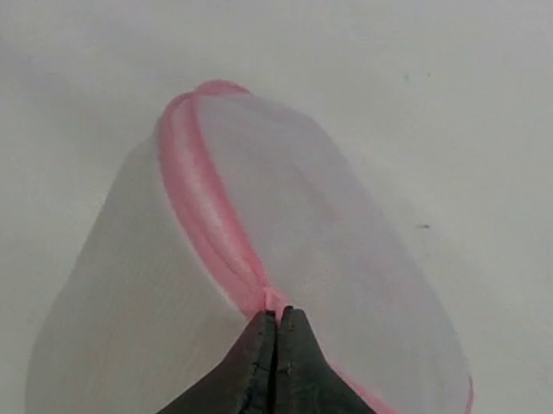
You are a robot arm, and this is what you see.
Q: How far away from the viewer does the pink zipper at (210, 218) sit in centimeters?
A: 36.5 cm
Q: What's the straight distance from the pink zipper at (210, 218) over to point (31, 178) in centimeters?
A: 11.2 cm
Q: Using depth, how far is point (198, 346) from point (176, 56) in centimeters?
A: 18.7 cm
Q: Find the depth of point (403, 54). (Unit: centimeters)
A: 39.8 cm
